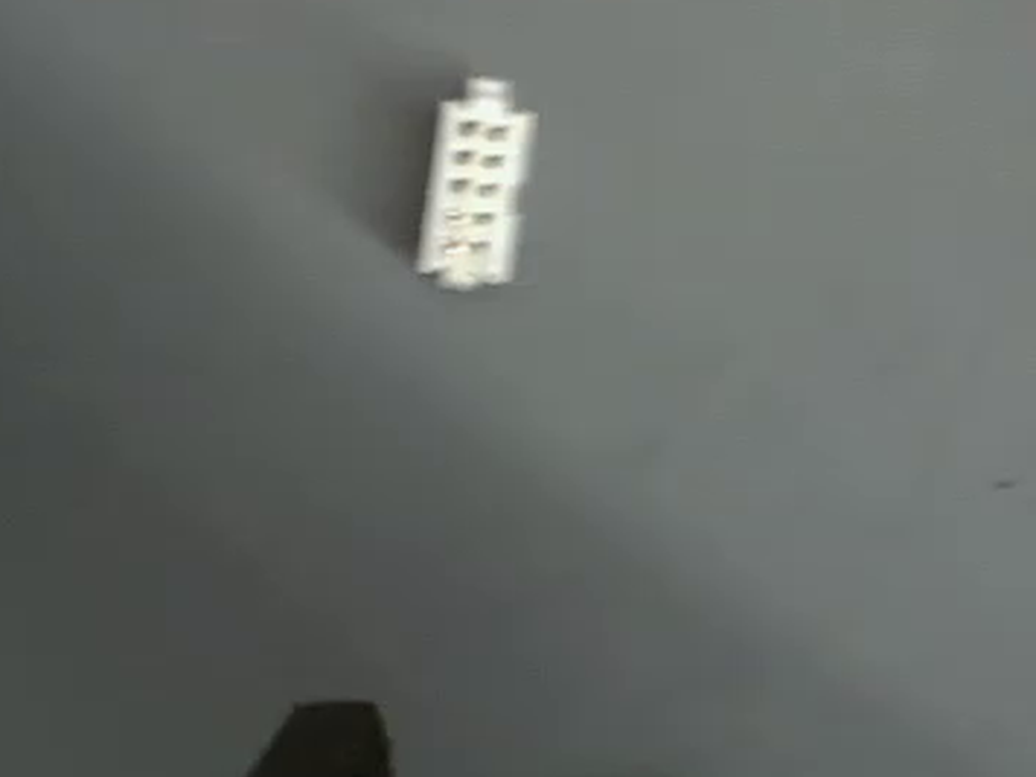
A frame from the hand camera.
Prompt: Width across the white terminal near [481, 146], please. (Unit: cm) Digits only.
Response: 1.2

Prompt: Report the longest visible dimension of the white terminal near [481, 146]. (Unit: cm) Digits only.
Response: 3.0

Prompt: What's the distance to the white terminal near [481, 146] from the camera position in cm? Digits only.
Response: 24.8

